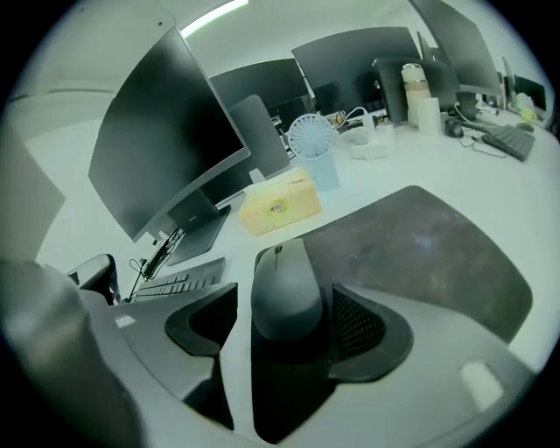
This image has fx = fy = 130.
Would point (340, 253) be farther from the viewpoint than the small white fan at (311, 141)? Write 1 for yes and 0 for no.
0
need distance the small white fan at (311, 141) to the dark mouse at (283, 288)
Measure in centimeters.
20.0 cm.
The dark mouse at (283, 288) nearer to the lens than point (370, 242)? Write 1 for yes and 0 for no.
1
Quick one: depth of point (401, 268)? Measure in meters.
0.087 m.
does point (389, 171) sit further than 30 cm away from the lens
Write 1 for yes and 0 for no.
0
